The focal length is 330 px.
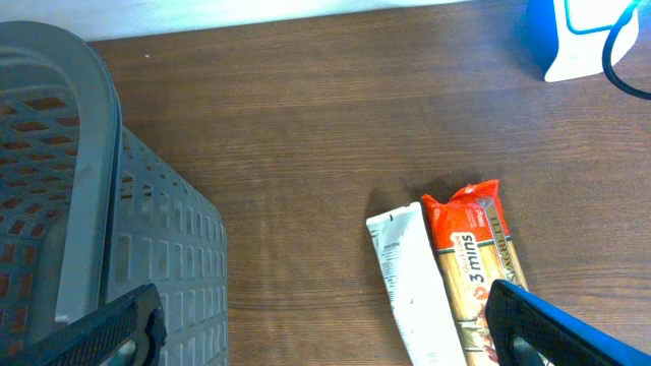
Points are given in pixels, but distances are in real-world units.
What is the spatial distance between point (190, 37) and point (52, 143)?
1.048 ft

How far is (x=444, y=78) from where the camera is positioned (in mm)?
455

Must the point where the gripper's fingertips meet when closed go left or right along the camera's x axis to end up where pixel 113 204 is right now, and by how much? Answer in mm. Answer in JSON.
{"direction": "left", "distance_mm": 97}

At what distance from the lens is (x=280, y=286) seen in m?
0.41

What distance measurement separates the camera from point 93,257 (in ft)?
0.45

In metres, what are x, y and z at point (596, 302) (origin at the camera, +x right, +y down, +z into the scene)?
(0.300, 0.132, 0.364)

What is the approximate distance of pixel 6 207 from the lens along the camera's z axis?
1.148 ft

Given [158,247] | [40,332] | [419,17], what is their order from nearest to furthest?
[158,247] < [40,332] < [419,17]

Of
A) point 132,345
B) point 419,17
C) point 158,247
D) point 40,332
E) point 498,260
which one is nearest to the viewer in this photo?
point 132,345

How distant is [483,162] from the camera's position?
0.42m

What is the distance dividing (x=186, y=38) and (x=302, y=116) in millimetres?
240

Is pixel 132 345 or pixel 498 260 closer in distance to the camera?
pixel 132 345

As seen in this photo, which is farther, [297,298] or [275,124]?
[275,124]

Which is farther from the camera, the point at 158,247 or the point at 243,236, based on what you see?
the point at 243,236

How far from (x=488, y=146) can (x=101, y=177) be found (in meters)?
0.42

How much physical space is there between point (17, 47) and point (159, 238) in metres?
0.13

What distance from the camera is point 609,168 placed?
400 millimetres

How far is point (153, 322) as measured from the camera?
9.3 cm

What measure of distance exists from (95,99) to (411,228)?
1.000 ft

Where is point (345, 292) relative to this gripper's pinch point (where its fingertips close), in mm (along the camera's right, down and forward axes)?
(22, 96, 300)

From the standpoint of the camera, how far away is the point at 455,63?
459 mm

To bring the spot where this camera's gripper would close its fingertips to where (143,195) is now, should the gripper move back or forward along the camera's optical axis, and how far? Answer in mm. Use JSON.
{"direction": "forward", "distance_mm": 117}

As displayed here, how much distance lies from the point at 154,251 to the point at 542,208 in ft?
1.36

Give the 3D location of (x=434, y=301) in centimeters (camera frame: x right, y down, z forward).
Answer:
(11.5, 12.6, 35.3)

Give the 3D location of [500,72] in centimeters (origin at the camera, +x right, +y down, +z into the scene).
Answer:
(23.7, -15.2, 44.8)

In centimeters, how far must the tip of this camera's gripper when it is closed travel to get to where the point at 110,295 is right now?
10.9

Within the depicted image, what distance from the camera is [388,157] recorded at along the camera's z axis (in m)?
0.43
